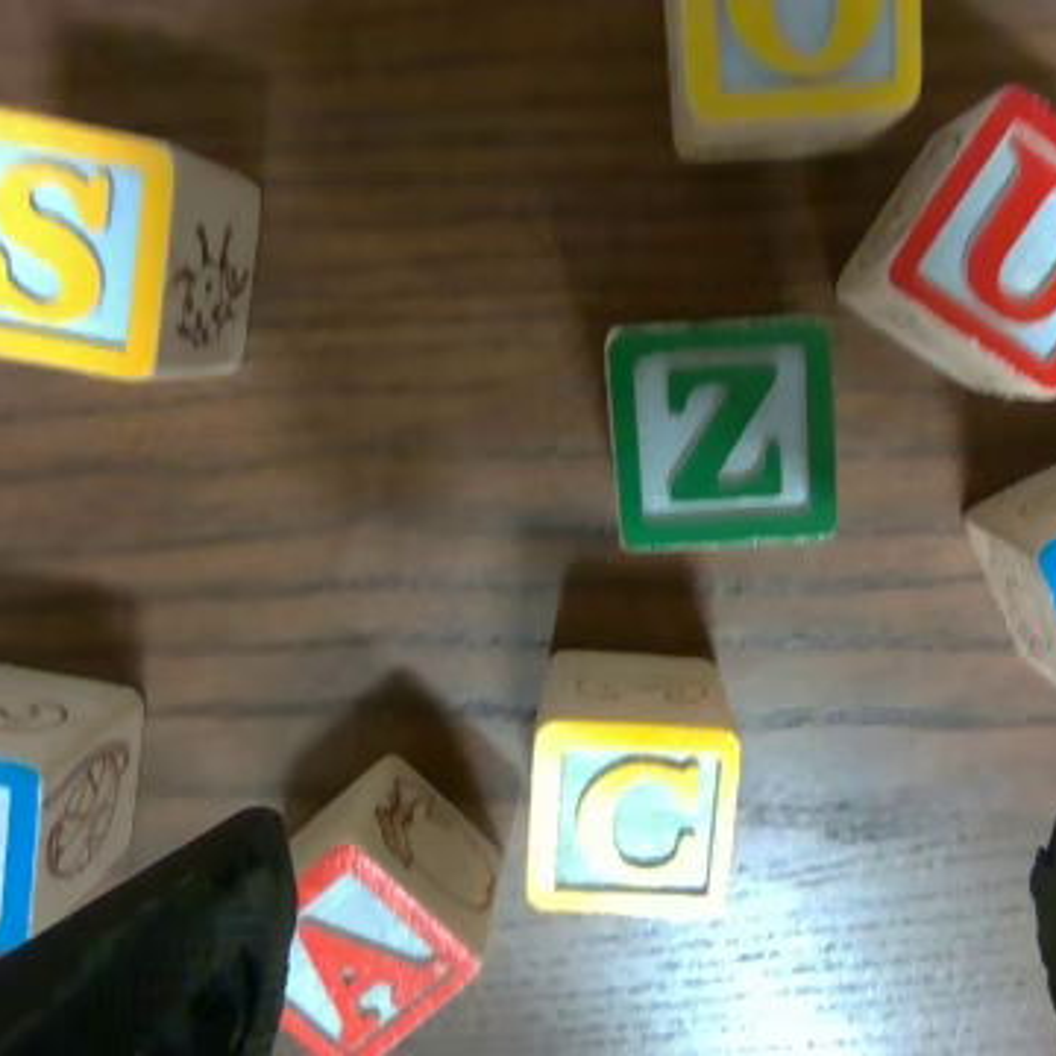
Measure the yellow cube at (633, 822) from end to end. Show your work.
Physical size ≈ 3.9 cm
Edges: (627, 913), (644, 658)
Size in the image = √((644 - 627)² + (913 - 658)²) = 256 px
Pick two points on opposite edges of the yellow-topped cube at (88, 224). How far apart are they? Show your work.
Physical size ≈ 3.0 cm
Edges: (64, 366), (105, 129)
Size in the image = √((105 - 64)² + (366 - 129)²) = 241 px
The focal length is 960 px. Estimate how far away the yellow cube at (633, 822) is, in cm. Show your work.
Distance from the camera = focal length × physical size / size in the image = 960 × 3.9 / 256 = 14.6 cm
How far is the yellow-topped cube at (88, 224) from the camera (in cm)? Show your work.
Distance from the camera = focal length × physical size / size in the image = 960 × 3.0 / 241 = 12.0 cm
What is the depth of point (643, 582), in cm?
16.2
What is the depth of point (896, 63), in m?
0.120
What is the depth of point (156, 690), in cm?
16.1
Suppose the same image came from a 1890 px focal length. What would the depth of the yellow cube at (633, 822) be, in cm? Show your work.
Distance from the camera = focal length × physical size / size in the image = 1890 × 3.9 / 256 = 28.8 cm
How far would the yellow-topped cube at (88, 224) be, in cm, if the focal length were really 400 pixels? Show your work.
Distance from the camera = focal length × physical size / size in the image = 400 × 3.0 / 241 = 5.0 cm
